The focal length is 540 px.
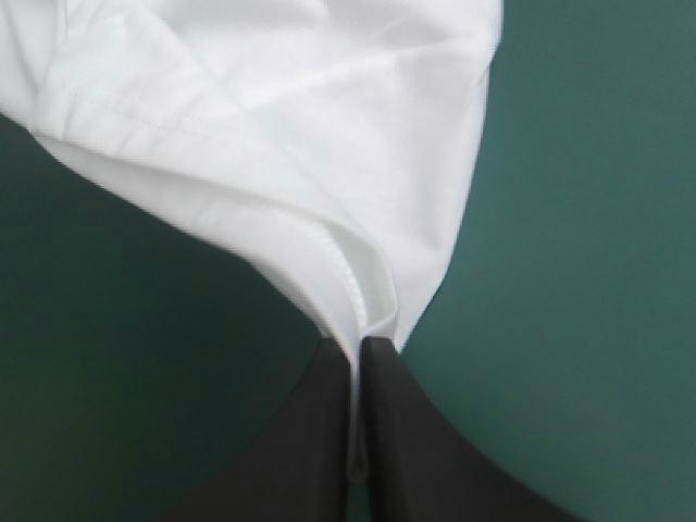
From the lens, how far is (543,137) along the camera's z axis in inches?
7.53

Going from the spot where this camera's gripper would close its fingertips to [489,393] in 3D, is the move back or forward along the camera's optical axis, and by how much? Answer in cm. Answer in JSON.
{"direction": "forward", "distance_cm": 4.8}

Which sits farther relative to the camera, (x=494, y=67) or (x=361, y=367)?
(x=494, y=67)

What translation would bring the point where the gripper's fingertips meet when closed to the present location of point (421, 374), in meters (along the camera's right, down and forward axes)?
(0.023, 0.013, 0.052)

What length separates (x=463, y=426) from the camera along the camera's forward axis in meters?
0.168

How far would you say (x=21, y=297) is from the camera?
0.201 meters

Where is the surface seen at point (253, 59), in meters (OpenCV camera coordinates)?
(-0.035, -0.066, 0.202)

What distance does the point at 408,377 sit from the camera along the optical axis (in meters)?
0.099

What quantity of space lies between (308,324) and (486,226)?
70 mm

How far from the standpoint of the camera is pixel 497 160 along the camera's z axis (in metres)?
0.191

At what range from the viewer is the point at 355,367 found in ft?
0.341

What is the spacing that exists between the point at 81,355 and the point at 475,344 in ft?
0.448

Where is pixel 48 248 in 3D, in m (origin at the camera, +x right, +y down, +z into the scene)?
(-0.113, 0.005, 0.205)

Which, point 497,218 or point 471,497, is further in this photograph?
point 497,218

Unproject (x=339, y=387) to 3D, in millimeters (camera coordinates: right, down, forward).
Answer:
(-1, 27, 95)

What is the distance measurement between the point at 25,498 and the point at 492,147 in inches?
7.79

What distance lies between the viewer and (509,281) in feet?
0.588

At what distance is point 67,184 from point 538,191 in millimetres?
177

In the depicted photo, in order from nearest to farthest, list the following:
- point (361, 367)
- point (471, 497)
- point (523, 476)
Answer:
point (471, 497) < point (361, 367) < point (523, 476)

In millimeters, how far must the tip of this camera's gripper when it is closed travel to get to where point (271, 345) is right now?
66

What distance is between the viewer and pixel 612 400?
0.543ft

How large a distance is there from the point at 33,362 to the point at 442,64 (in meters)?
0.180

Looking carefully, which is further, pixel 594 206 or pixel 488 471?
pixel 594 206

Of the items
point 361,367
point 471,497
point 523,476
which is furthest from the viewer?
point 523,476

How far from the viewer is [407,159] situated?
0.620 feet

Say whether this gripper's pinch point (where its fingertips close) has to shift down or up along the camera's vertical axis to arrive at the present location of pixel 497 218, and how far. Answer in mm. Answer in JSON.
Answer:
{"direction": "up", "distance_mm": 38}
